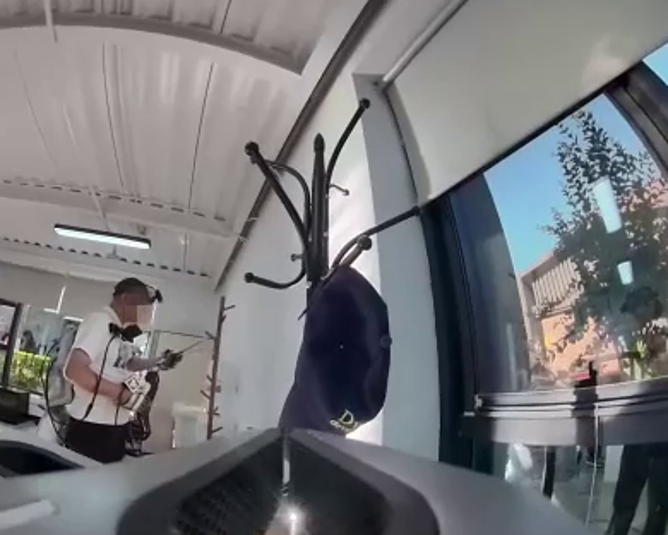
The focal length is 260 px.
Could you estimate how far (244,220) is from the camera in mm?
2399

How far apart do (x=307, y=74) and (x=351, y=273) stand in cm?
139.1

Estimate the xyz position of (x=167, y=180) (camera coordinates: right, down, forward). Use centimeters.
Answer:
(-148.5, -84.5, 203.9)

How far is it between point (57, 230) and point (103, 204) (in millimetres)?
654

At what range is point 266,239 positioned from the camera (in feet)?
6.248

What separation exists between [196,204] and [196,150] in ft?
2.371

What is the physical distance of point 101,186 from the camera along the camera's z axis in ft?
6.277

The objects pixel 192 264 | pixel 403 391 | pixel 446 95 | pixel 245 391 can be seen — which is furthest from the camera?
pixel 192 264

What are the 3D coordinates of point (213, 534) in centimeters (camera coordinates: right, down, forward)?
(-3.2, 7.8, 4.7)

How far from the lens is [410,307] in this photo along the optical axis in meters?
0.714

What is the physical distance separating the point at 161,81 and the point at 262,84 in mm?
650

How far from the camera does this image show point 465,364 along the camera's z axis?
0.674m

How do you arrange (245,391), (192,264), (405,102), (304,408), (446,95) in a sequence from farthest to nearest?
(192,264)
(245,391)
(405,102)
(446,95)
(304,408)

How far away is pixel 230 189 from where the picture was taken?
2.253 meters

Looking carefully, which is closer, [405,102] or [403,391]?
[403,391]

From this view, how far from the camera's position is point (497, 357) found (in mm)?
621

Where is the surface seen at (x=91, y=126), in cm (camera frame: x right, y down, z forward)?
(-175.7, -117.4, 135.8)

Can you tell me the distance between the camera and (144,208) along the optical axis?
226.1 cm

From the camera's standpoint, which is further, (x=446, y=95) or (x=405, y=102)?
(x=405, y=102)

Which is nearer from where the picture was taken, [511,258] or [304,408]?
[304,408]

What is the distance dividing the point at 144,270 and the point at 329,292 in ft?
14.080

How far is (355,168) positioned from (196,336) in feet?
11.701

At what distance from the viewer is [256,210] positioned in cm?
235.0
